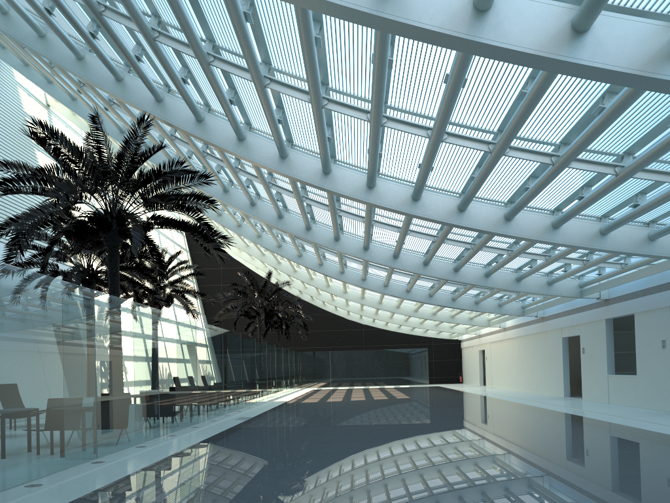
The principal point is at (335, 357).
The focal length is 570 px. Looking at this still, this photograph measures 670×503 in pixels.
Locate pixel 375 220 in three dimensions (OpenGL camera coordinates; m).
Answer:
(1.04, 3.55, -14.75)

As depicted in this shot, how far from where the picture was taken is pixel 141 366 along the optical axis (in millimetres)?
10868

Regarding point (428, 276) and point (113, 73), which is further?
point (428, 276)

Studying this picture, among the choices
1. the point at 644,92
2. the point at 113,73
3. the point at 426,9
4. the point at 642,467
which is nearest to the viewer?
the point at 426,9

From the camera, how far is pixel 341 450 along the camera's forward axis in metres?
9.34

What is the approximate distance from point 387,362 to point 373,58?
113 feet

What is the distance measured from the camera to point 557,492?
590 cm

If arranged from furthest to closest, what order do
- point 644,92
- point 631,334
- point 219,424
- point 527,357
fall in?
1. point 527,357
2. point 631,334
3. point 219,424
4. point 644,92

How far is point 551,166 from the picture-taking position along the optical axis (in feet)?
28.8

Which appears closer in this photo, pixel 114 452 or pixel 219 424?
pixel 114 452

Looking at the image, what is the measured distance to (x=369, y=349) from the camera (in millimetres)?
42512

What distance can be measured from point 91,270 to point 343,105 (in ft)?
40.2

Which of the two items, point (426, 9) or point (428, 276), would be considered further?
point (428, 276)

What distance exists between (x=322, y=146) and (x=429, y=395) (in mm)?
17611

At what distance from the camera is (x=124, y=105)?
555 inches

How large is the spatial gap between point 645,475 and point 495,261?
1038 centimetres

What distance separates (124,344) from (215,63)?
4.88 metres

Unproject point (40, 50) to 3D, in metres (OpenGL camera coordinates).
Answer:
(-6.19, 6.45, -12.00)

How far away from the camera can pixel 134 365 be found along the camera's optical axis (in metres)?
10.5

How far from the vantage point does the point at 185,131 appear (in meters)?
11.9

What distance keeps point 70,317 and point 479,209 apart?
792 cm

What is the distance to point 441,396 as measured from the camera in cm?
2545

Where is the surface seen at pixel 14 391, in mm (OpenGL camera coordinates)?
(-3831, -401, -6824)
